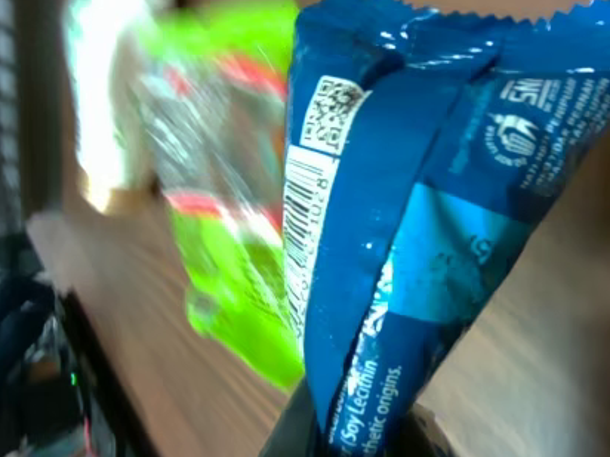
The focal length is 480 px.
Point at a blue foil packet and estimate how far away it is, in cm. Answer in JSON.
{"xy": [452, 107], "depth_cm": 5.9}
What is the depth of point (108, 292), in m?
0.50
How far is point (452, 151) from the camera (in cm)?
5.8
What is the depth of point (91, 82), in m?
0.30
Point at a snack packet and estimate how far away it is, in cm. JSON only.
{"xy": [212, 83], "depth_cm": 20.6}
